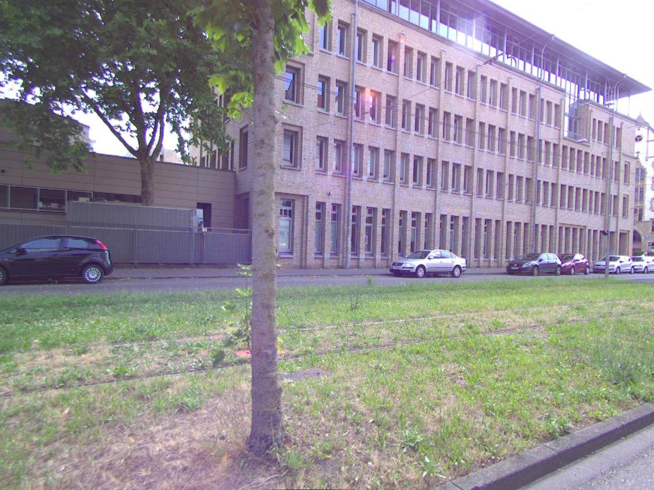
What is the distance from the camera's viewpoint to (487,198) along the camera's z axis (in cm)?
3077

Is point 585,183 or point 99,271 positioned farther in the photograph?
point 585,183

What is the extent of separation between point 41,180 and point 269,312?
16.5 m

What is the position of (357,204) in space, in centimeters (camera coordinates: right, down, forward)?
(179, -234, 2426)

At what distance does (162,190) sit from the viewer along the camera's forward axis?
819 inches

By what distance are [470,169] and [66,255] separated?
26.0 metres

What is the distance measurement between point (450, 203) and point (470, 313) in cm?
2109

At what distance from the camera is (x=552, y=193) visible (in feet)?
118

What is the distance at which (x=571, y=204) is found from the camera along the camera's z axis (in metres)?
38.0

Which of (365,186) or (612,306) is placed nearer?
(612,306)

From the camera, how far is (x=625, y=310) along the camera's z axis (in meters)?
9.87

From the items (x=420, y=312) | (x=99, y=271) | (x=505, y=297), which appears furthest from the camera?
(x=99, y=271)

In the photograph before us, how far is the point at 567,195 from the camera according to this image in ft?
122

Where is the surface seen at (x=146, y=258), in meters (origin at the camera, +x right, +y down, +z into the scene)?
(-8.00, 0.59, 17.55)

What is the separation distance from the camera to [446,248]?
2840cm

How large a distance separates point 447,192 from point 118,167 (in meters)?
20.7

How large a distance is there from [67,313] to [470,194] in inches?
1085

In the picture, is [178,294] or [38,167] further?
[38,167]

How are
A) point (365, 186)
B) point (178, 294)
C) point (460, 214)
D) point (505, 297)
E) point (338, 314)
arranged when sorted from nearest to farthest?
1. point (338, 314)
2. point (178, 294)
3. point (505, 297)
4. point (365, 186)
5. point (460, 214)

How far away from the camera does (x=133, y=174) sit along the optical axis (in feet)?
65.8

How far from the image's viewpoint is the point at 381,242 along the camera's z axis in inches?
1023

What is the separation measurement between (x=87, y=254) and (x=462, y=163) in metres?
25.2

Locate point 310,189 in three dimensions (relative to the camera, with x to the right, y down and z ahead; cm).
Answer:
(-89, -291, 2204)
